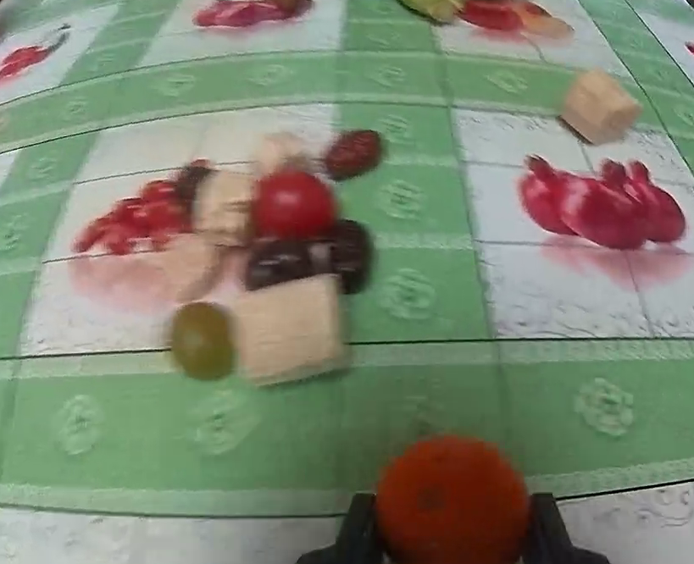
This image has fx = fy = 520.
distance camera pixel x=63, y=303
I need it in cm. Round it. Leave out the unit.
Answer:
20
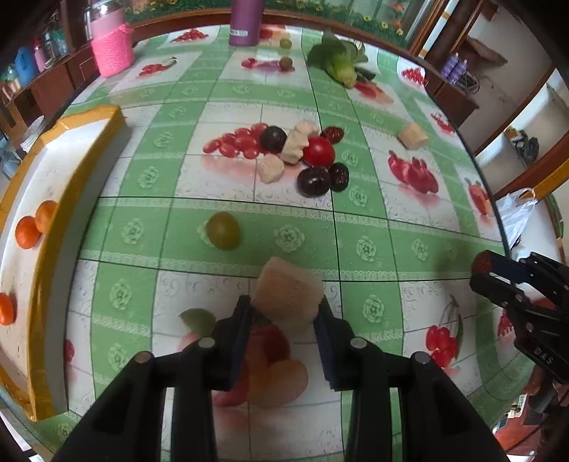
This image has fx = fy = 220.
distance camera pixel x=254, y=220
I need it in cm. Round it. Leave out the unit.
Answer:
17
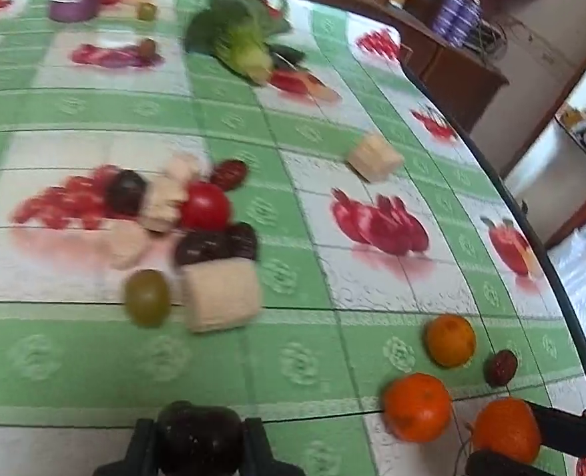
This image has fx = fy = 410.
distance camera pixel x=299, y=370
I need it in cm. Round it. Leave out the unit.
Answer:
19
